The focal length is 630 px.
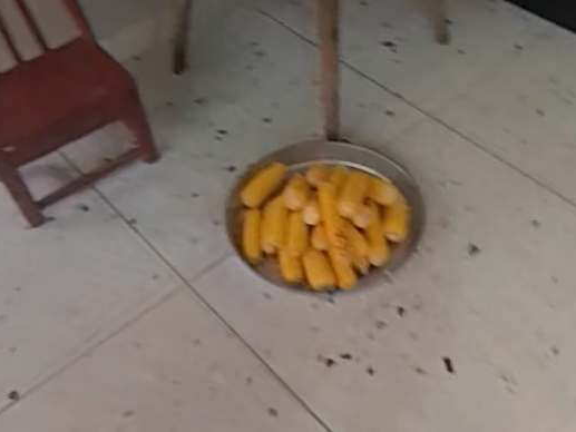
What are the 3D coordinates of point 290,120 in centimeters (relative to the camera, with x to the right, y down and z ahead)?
(0.7, -28.9, 192.6)

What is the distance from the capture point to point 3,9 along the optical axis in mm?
1704

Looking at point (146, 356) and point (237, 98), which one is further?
point (237, 98)

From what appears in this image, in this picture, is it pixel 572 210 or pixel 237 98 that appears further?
pixel 237 98

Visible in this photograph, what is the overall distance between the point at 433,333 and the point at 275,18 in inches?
50.53

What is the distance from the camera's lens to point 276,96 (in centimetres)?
204.6

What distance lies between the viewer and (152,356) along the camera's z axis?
1.448 meters

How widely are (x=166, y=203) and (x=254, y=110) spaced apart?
17.58 inches

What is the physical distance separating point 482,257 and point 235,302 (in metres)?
0.613

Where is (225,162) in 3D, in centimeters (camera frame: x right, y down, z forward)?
(-18.2, -15.9, 187.6)

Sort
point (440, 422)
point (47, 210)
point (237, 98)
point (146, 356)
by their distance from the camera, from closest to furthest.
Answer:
point (440, 422) < point (146, 356) < point (47, 210) < point (237, 98)

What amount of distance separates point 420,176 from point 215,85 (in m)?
0.821

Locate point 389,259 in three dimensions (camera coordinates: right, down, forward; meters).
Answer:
(0.250, 0.109, 1.555)

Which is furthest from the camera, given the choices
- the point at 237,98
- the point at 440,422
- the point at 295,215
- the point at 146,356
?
the point at 237,98

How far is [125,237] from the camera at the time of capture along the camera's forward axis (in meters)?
1.728

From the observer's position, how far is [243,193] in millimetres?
1728

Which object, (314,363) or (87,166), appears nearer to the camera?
(314,363)

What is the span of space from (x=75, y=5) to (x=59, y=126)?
14.93 inches

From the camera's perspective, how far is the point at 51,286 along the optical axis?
5.270 ft

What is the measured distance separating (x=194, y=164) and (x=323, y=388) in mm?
791

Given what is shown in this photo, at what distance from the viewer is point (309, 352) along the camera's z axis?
1.409 m

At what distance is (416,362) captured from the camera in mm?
1375

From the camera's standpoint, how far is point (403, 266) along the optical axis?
1523mm
